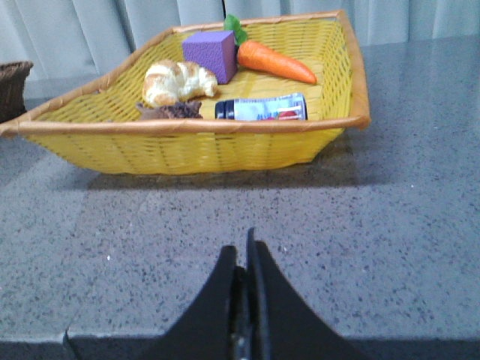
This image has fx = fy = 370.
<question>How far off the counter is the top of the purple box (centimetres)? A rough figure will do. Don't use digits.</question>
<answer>Eight centimetres.</answer>
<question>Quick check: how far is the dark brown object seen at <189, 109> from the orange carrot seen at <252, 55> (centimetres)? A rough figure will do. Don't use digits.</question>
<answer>Nineteen centimetres.</answer>
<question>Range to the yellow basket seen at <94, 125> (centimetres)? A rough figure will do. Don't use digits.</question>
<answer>Twenty-eight centimetres.</answer>
